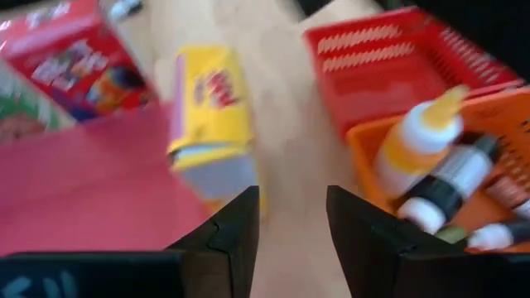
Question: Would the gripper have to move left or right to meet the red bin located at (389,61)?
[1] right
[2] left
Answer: [1] right

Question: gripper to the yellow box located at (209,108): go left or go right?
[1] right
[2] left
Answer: [2] left

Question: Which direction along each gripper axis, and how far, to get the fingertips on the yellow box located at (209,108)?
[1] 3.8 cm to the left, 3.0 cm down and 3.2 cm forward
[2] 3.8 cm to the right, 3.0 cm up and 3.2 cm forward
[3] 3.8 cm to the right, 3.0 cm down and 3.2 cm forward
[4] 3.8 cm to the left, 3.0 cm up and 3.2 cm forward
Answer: [4] 3.8 cm to the left, 3.0 cm up and 3.2 cm forward

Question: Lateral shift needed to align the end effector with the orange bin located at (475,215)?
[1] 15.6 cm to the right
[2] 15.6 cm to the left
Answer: [1] 15.6 cm to the right

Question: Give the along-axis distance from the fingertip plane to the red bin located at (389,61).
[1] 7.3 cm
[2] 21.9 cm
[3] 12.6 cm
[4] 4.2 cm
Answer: [2] 21.9 cm

